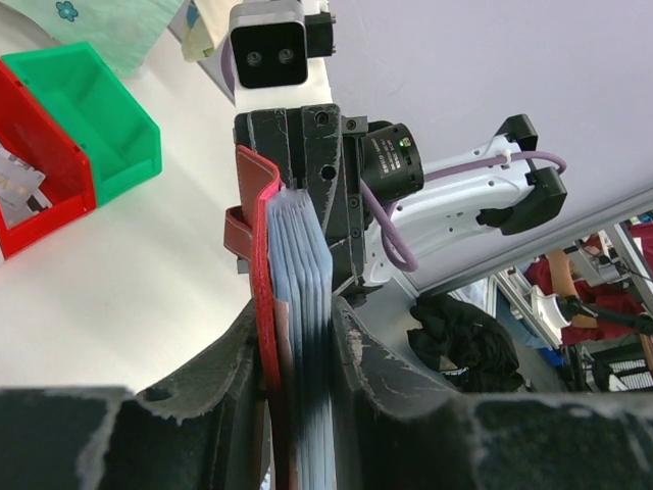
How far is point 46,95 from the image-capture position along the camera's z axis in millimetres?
545

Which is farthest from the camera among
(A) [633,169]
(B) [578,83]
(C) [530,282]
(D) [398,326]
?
(C) [530,282]

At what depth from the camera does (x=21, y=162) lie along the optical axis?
483 millimetres

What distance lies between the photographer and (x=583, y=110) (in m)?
0.74

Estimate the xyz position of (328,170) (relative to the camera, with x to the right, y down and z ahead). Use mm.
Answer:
(0, -40, 240)

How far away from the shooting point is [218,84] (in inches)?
32.97

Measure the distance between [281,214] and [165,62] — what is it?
74.6 centimetres

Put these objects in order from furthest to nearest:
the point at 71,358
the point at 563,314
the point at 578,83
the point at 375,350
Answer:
1. the point at 563,314
2. the point at 578,83
3. the point at 71,358
4. the point at 375,350

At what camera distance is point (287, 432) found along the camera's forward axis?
112mm

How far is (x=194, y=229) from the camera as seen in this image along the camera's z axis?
25.15 inches

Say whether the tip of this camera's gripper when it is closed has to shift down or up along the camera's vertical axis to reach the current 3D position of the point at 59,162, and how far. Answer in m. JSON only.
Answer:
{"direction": "up", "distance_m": 0.112}

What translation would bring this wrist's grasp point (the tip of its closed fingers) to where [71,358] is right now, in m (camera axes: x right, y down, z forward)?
(-0.258, 0.101, 0.297)

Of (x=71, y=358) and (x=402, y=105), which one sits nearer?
(x=71, y=358)

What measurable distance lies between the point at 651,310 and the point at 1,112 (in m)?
1.22

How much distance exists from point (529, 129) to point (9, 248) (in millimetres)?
529

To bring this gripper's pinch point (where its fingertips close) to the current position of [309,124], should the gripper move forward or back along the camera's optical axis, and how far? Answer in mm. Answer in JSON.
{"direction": "forward", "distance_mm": 93}

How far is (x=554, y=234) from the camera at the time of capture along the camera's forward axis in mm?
870

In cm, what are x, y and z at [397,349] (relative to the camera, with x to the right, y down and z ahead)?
(13.8, 20.7, 88.0)

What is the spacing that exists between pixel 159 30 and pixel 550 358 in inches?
175.02

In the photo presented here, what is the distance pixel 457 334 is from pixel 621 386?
4.12m

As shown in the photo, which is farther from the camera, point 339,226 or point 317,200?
point 339,226

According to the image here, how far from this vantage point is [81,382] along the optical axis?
44.3cm

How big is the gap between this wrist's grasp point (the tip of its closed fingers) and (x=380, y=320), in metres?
0.75

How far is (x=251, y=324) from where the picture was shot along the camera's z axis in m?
0.11

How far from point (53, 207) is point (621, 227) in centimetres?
104.7

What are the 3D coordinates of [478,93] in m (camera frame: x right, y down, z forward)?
(0.259, -0.260, 0.769)

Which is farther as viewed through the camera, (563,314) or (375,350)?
(563,314)
